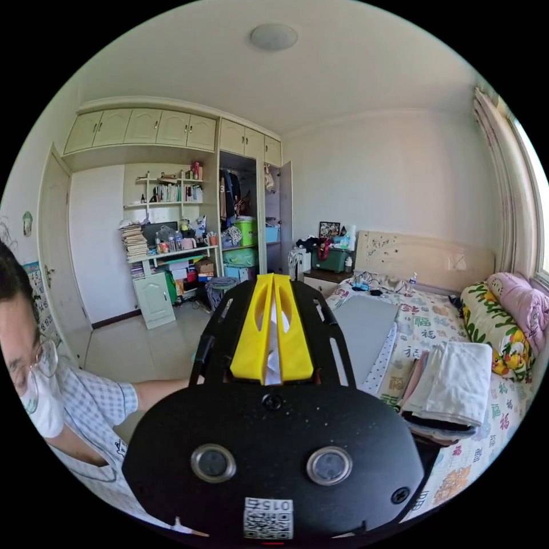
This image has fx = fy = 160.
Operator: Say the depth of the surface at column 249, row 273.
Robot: 12.5 feet.
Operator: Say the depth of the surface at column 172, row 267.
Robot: 9.2 feet.
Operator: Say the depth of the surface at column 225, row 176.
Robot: 9.5 feet.
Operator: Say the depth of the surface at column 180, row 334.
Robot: 7.5 feet.
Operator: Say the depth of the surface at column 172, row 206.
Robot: 9.3 feet.
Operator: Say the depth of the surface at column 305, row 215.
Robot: 11.4 feet.
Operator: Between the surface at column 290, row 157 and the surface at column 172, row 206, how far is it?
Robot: 9.7 feet.
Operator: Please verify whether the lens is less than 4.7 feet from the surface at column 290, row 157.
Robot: No.
